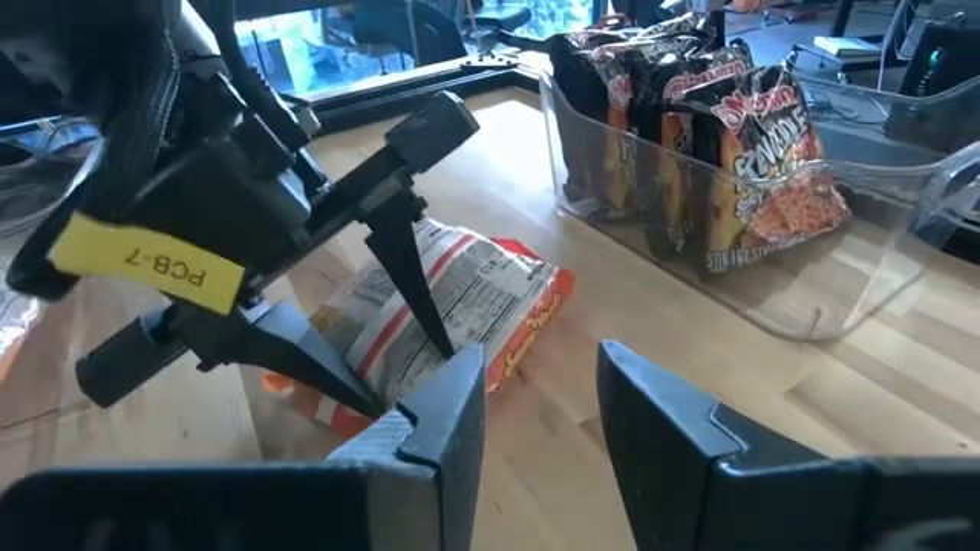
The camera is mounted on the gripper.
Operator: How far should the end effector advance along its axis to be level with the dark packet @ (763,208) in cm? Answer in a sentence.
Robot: Only counting the approach direction, the dark packet @ (763,208) is forward of the fingertip plane by 18.9 cm.
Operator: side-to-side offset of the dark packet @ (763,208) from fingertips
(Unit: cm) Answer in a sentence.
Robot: Laterally, the dark packet @ (763,208) lies away from the gripper tips by 14.4 cm right.
